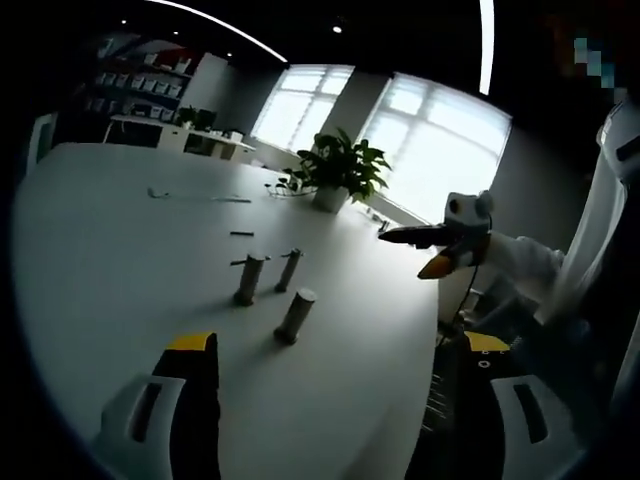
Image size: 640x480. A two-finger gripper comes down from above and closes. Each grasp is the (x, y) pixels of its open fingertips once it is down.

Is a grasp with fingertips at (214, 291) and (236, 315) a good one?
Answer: No

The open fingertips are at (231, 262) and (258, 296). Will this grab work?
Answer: Yes

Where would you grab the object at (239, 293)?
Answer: [[240, 269], [259, 286]]

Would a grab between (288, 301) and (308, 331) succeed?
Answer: Yes

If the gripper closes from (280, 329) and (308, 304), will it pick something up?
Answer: Yes

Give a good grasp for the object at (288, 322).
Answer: [[278, 306], [314, 325]]

